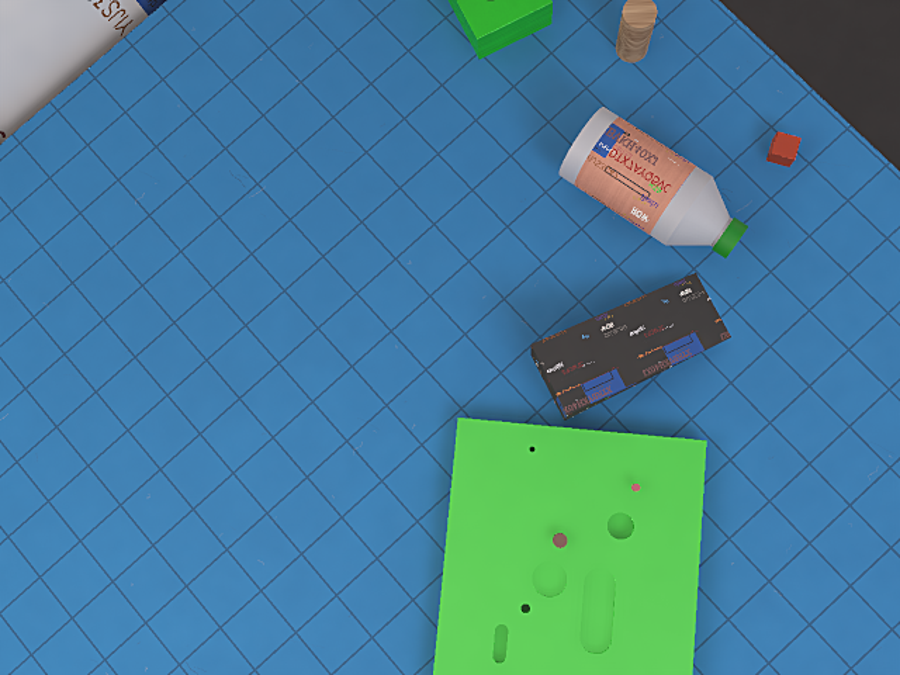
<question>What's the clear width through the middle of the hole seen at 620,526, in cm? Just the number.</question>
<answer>2.0</answer>
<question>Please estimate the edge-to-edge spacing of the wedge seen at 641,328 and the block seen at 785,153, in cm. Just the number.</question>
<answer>10.9</answer>
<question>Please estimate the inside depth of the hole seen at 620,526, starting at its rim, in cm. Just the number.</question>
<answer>0.7</answer>
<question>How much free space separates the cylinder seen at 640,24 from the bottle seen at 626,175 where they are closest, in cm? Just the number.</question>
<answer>5.8</answer>
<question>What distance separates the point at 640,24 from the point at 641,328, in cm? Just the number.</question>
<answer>23.5</answer>
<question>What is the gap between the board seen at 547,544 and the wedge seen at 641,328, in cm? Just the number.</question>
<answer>0.6</answer>
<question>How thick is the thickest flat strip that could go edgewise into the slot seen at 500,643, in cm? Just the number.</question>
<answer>1.0</answer>
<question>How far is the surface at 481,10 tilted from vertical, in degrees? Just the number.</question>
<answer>90</answer>
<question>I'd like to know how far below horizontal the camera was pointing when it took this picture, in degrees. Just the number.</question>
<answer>80</answer>
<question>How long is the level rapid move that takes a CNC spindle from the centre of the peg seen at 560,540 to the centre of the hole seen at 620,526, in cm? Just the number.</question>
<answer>4.8</answer>
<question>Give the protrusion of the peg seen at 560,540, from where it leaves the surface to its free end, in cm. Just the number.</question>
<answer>0.7</answer>
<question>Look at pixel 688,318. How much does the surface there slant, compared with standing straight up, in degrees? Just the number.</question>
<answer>69</answer>
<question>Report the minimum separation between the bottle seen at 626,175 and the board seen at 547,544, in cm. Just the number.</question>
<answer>14.1</answer>
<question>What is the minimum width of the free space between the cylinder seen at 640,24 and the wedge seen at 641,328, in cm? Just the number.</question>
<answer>18.5</answer>
